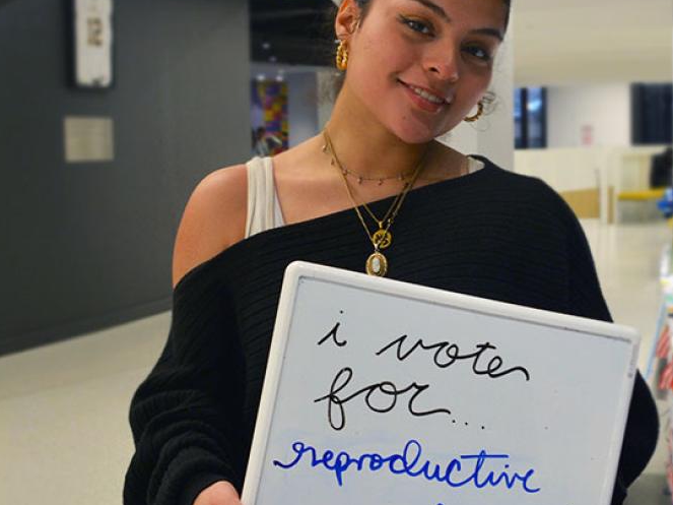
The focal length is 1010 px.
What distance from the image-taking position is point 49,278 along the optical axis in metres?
1.37

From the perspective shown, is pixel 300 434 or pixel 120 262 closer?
pixel 300 434

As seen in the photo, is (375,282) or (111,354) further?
(111,354)

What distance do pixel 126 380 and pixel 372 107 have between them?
1.70ft

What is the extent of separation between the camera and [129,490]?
75 cm

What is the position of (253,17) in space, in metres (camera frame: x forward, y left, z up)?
(0.85, 0.07, 0.20)

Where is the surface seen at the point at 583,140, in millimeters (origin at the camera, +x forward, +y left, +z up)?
(1047, -260, 118)

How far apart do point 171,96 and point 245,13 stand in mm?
95

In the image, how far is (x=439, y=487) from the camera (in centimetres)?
63

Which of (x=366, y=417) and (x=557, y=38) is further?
(x=557, y=38)

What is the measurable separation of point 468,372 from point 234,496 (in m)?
0.17

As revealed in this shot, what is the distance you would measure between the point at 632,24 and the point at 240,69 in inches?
69.1

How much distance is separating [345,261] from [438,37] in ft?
0.54

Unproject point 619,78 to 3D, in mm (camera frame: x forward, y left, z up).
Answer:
(1865, -534, 328)

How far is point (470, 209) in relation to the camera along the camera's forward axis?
707 millimetres

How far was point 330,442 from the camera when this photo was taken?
24.5 inches

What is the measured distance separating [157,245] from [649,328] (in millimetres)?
1885

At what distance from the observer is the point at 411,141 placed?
2.27ft

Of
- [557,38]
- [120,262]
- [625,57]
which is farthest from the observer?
[625,57]

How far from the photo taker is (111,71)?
0.96m

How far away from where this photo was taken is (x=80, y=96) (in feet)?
3.42

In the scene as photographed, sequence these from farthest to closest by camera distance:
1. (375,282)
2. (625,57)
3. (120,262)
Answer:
(625,57)
(120,262)
(375,282)

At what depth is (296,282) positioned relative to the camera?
0.59 metres
